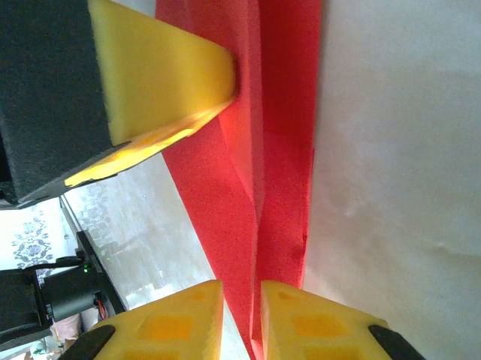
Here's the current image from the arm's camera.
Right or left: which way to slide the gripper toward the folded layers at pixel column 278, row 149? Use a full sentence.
To line up with the folded layers at pixel column 278, row 149, the gripper must shift right.
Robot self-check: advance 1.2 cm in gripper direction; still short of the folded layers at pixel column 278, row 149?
yes
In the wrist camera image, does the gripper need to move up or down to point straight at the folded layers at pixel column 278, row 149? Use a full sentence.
For pointing at the folded layers at pixel column 278, row 149, the required shift in the wrist image is up.
